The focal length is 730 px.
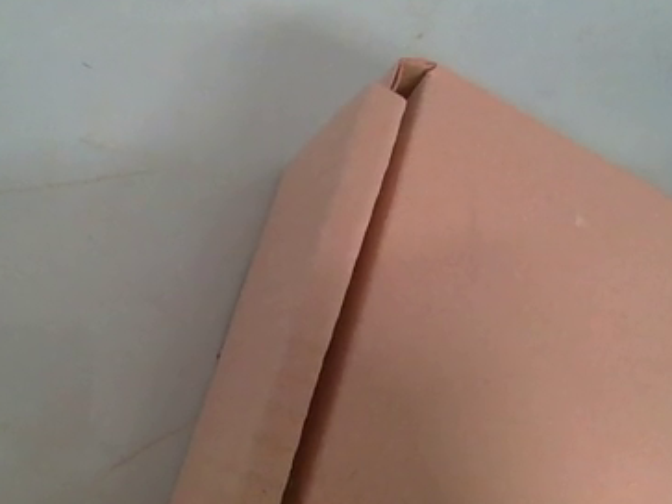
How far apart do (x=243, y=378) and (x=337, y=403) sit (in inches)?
0.68

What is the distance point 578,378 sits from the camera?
0.119 meters

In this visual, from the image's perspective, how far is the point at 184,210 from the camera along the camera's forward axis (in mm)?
127

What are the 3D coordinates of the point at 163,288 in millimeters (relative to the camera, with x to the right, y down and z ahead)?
(-30, 6, 123)

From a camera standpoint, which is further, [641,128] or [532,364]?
[641,128]

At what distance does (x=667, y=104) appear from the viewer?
0.599 ft

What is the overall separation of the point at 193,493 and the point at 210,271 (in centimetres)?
3.9

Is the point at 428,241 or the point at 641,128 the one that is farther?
the point at 641,128

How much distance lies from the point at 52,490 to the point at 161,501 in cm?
1.8

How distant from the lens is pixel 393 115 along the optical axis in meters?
0.112

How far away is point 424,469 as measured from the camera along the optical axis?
0.104 m

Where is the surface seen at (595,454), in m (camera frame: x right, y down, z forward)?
(0.042, 0.033, 0.119)

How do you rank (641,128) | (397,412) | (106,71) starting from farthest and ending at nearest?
(641,128) > (106,71) > (397,412)

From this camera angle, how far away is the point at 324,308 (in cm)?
10.2

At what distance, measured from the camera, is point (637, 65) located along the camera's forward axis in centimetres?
18.0

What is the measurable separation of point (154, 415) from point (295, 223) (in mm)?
40

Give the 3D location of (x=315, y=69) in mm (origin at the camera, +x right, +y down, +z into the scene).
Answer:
(-4, -35, 143)

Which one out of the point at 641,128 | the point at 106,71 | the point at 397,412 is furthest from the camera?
the point at 641,128

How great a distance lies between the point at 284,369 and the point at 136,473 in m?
0.037

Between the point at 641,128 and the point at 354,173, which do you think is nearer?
the point at 354,173

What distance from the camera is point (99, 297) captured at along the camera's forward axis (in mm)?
118

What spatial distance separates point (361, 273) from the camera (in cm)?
10.6
